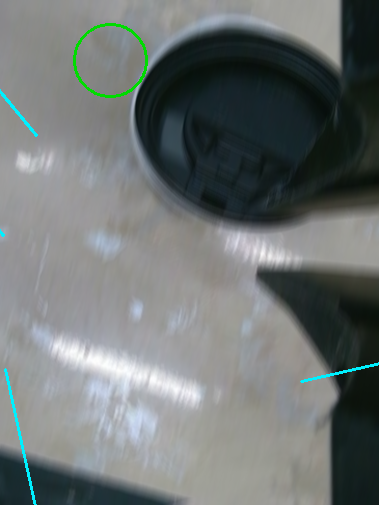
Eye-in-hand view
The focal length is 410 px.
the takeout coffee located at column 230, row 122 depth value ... 168 millimeters
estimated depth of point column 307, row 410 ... 292 millimeters
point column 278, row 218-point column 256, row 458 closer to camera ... point column 278, row 218
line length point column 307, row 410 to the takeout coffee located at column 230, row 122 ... 220 millimeters
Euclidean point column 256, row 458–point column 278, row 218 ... 210 millimeters
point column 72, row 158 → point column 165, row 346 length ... 137 millimeters
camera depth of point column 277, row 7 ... 290 millimeters
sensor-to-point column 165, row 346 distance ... 276 millimeters
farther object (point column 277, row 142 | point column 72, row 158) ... point column 72, row 158
